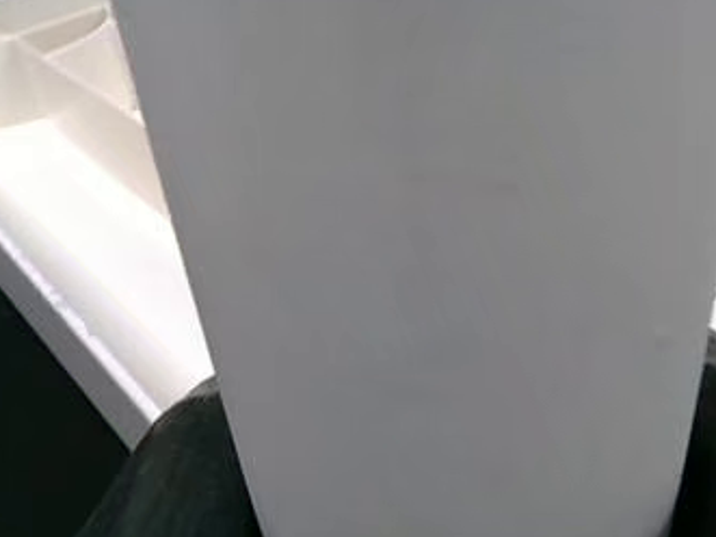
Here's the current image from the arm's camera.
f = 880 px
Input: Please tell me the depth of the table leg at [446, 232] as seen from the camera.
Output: 0.052 m
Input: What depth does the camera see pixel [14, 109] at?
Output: 0.317 m
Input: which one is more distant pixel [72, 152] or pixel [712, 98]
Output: pixel [72, 152]
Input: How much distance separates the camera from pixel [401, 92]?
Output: 0.051 m
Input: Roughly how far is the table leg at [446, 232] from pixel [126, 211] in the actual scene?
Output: 0.226 m
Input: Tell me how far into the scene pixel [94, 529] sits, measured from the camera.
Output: 0.063 m
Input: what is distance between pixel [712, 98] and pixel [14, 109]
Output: 0.304 m
